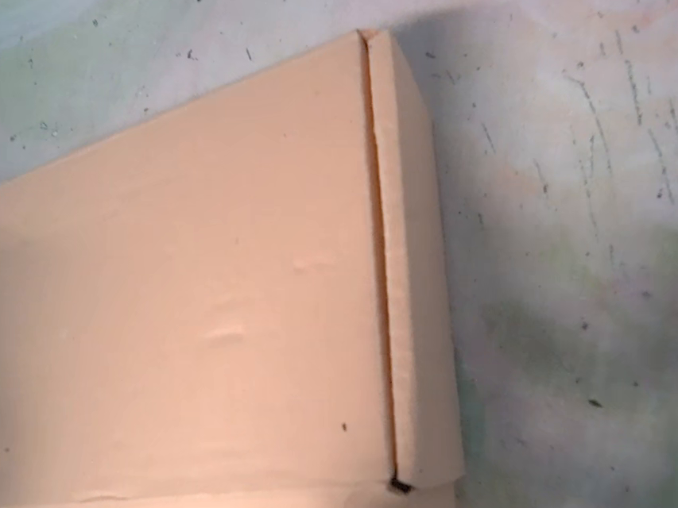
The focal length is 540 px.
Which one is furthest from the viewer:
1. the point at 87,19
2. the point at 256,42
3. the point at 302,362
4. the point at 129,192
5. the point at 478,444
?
the point at 87,19

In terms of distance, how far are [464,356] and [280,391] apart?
0.187 ft

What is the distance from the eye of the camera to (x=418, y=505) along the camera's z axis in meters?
0.106

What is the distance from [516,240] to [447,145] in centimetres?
3.6

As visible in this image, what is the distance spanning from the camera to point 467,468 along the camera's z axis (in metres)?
0.142

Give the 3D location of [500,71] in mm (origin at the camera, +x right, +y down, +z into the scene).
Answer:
(49, -49, 167)

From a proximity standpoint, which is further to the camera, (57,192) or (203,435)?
(57,192)

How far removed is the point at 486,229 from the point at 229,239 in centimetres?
7.2

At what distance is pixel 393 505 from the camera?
0.340 ft

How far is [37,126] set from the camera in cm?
26.7

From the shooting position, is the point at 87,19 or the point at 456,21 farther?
the point at 87,19

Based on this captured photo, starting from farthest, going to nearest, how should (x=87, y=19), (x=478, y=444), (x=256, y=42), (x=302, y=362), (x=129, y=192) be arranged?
(x=87, y=19) → (x=256, y=42) → (x=129, y=192) → (x=478, y=444) → (x=302, y=362)

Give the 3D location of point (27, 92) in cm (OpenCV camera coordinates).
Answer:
(-14.5, -6.8, 27.6)

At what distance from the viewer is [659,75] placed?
0.146 meters

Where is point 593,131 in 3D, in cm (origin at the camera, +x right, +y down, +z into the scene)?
(7.0, -3.0, 15.0)

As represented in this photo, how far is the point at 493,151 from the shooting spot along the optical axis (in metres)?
0.162

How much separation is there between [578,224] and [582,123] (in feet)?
0.088

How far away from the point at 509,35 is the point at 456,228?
2.20 inches

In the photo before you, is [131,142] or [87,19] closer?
[131,142]

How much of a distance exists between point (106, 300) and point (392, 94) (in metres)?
0.095

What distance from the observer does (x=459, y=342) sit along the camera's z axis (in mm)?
152

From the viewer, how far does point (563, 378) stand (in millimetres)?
137

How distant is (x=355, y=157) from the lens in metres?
0.130
